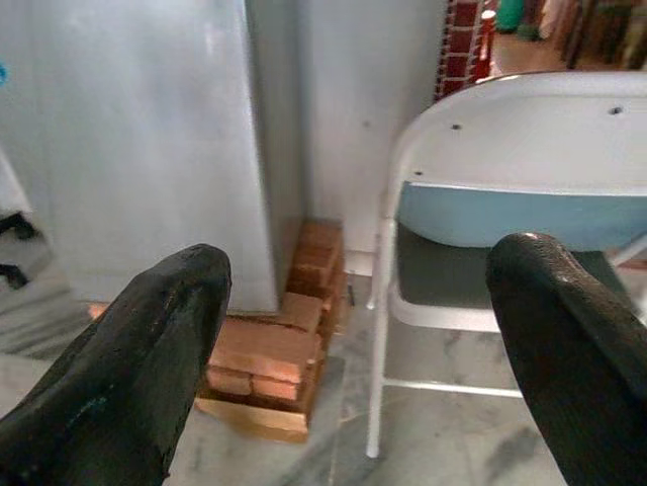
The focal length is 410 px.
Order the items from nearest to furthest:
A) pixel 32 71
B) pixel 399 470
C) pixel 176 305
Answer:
1. pixel 176 305
2. pixel 32 71
3. pixel 399 470

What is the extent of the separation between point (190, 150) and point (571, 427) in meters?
0.633

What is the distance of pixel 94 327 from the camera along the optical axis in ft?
0.215

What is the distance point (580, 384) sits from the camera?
2.59 inches

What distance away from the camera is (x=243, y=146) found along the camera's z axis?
604 mm

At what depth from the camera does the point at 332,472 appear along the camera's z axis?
2.647 ft

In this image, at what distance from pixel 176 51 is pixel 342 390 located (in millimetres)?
763

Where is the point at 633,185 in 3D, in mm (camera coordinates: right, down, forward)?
(380, -67, 492)

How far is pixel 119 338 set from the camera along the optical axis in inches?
2.48

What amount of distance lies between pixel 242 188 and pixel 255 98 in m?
0.144

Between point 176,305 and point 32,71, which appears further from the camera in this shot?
point 32,71

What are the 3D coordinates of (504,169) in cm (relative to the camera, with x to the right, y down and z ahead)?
(21.9, -8.5, 48.6)

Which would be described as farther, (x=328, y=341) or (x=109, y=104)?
(x=328, y=341)

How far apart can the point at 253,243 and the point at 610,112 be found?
0.533m

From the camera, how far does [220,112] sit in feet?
1.890

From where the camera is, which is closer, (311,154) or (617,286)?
(617,286)

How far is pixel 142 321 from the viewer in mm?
66

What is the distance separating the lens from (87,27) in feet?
1.796

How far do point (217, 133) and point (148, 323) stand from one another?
0.573 m

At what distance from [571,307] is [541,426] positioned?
0.086ft

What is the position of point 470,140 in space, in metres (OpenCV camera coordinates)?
(0.164, -0.111, 0.449)

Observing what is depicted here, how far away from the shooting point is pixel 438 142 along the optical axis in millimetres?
455

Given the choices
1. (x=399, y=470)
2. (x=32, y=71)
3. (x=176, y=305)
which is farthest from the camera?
(x=399, y=470)
